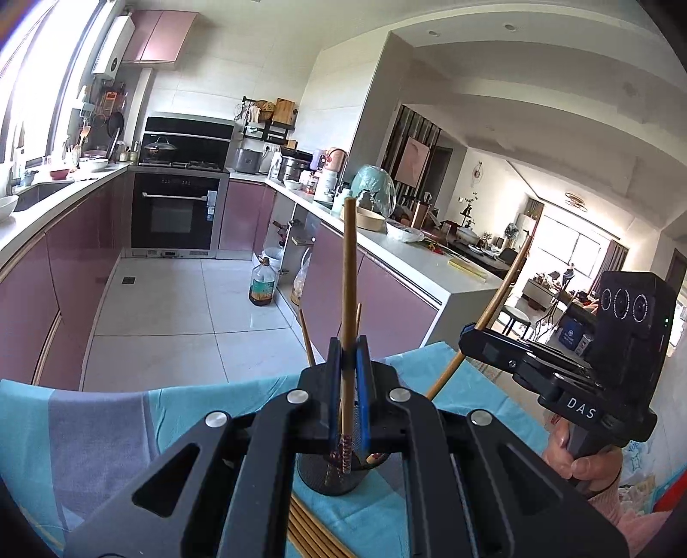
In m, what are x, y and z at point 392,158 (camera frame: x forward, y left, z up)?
(3.356, -0.645, 1.634)

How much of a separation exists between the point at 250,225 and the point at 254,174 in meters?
0.460

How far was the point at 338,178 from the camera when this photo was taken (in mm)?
1718

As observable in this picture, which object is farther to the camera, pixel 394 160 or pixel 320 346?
pixel 394 160

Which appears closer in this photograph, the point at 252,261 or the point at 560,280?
the point at 252,261

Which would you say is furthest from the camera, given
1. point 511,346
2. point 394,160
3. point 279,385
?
point 394,160

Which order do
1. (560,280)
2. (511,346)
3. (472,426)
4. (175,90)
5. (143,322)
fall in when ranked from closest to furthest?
(472,426) → (511,346) → (143,322) → (175,90) → (560,280)

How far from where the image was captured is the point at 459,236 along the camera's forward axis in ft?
7.550

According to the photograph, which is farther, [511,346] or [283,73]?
[283,73]

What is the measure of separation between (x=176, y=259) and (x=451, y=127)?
4176 mm

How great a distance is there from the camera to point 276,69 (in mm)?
2013

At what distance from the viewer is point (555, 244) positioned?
463.6 centimetres

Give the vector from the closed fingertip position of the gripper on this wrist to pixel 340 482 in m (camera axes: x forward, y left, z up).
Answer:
(0.083, 0.005, -0.178)

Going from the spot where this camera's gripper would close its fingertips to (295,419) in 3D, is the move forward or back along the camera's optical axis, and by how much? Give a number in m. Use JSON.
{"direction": "back", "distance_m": 0.058}

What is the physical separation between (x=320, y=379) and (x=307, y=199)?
153.0 centimetres

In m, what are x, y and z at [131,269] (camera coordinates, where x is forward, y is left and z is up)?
(1.575, 1.691, 0.057)

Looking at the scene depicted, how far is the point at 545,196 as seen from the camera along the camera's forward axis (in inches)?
180.88

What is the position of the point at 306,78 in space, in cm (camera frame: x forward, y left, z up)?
(222.2, 42.3, 212.7)

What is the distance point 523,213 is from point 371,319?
636.7cm

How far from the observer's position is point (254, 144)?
232.4cm

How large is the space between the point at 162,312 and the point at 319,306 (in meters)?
1.013

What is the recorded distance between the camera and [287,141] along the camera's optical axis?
8.094ft

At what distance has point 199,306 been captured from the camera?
1.553 m

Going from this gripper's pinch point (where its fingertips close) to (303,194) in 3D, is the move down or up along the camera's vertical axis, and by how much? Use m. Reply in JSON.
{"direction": "up", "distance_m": 0.584}

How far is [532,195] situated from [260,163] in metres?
6.238

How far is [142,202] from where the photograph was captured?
1573 millimetres

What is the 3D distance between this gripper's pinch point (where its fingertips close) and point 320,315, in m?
1.255
